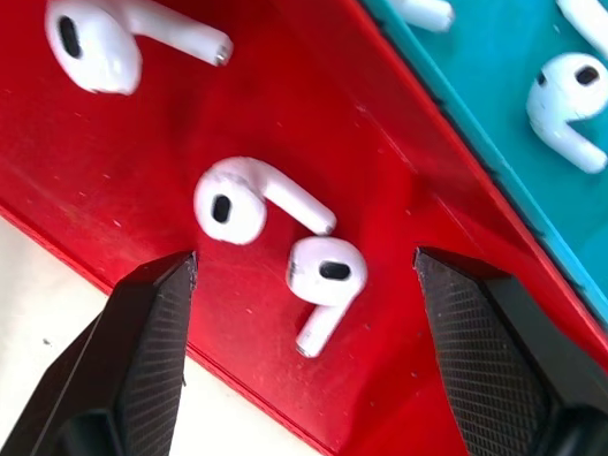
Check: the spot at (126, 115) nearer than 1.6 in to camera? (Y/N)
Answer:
N
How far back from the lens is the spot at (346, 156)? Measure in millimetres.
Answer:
113 mm
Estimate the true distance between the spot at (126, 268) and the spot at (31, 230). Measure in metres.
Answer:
0.022 m
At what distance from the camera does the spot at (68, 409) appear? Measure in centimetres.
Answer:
5.8 cm
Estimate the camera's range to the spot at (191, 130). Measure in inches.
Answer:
4.0 in
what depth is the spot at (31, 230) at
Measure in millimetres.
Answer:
97 mm
